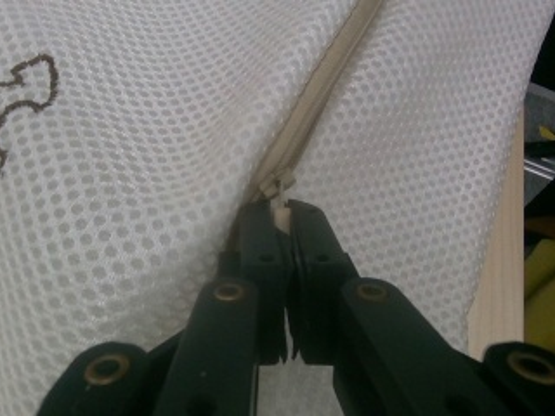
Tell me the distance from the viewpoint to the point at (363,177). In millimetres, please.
125 millimetres
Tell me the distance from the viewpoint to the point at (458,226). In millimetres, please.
140 millimetres
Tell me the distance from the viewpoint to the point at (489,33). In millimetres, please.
178 millimetres
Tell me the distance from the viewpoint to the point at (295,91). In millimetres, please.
113 millimetres
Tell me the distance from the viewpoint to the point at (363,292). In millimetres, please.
72 millimetres
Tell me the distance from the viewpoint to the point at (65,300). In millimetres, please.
87 millimetres
